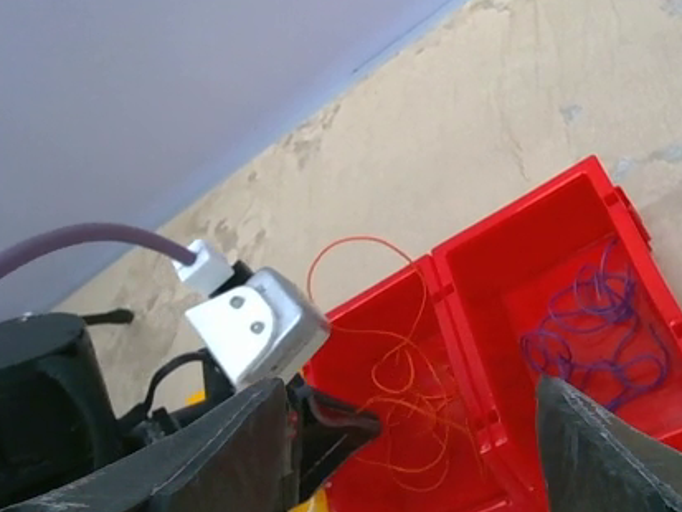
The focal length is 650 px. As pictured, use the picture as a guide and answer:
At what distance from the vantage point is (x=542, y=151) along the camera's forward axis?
1.627 ft

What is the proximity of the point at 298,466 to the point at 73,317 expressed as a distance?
0.448 feet

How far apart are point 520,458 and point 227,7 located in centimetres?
48.7

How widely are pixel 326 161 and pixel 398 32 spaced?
0.146 metres

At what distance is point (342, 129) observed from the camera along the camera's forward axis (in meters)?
0.656

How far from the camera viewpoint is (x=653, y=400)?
37.1 cm

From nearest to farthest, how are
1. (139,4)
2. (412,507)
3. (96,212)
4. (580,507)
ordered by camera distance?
1. (580,507)
2. (412,507)
3. (139,4)
4. (96,212)

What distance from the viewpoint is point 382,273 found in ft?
1.812

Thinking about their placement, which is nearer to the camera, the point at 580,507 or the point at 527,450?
the point at 580,507

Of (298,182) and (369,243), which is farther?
(298,182)

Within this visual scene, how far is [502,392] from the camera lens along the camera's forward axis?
37.0cm

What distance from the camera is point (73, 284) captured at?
0.888 metres

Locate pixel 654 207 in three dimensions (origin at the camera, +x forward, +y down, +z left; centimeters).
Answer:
(42.1, -3.3, -21.1)

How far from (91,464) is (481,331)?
0.747 feet

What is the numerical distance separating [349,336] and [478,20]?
12.54 inches

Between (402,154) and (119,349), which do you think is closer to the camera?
(402,154)

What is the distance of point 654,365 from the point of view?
37.9 centimetres

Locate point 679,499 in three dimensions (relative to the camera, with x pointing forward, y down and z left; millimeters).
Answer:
(71, 29, -40)

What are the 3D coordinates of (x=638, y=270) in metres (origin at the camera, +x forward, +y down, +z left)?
(0.332, 0.007, -0.159)

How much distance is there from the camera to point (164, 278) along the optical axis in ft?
2.488

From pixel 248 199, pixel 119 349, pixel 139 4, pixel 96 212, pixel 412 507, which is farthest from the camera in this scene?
pixel 96 212

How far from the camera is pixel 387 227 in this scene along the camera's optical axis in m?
0.570

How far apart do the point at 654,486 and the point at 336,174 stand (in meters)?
0.573
